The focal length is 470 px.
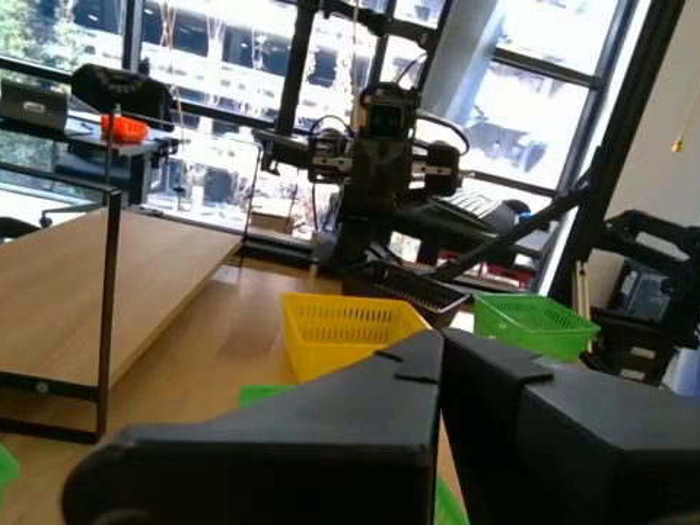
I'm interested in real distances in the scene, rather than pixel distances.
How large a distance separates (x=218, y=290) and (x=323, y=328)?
16.4 centimetres

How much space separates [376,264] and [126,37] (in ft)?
6.218

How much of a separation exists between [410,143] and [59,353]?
1.390 feet

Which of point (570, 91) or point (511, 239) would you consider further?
point (570, 91)

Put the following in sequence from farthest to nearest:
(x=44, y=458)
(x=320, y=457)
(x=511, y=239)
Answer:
1. (x=511, y=239)
2. (x=44, y=458)
3. (x=320, y=457)

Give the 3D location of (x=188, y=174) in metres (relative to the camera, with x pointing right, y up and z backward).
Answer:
(-0.700, 0.388, -2.143)

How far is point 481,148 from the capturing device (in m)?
2.003

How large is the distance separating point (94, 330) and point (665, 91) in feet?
6.176

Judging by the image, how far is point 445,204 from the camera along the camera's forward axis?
0.936m

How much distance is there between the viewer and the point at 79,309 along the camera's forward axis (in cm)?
43.9

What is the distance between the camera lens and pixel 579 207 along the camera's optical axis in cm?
72.9

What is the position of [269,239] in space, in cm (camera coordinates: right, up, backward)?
(-13.3, 3.8, -80.5)

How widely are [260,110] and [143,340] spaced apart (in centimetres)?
180.4

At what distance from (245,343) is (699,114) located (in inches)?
72.16

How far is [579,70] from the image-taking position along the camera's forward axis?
1891 mm

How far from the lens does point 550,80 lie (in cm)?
191.2

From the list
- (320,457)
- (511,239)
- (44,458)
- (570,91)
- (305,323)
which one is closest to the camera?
(320,457)

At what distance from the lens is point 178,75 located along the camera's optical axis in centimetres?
205.1

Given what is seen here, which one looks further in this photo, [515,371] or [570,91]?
[570,91]

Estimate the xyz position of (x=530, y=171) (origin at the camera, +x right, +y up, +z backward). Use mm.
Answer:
(794, 401, -2008)

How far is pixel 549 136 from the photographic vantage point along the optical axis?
1.967 m

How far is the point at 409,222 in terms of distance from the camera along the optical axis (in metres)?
0.922

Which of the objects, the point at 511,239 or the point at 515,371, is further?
the point at 511,239
